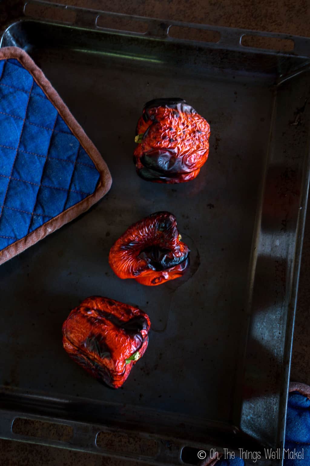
Q: When you look at this picture and think about how far things are from the camera, which would you say is nearer, the roasted red pepper at (106, 338) or pixel (104, 122)?
[a] pixel (104, 122)
[b] the roasted red pepper at (106, 338)
A: [b]
Q: If I'm looking through this camera, how far away is pixel (113, 278)?
[a] 25 cm
[b] 56 cm
[c] 268 cm
[d] 122 cm
A: [b]
Q: how far away is pixel (206, 375) from the camera in this shot
[a] 116 cm
[b] 245 cm
[c] 26 cm
[d] 55 cm
A: [d]
Q: Could you work out the distance between the roasted red pepper at (106, 338) and pixel (92, 399)?
[a] 4 cm
[b] 16 cm
[c] 10 cm
[d] 6 cm
A: [c]
Q: Guess how far pixel (92, 399) is from the lens.
[a] 33 cm
[b] 54 cm
A: [b]
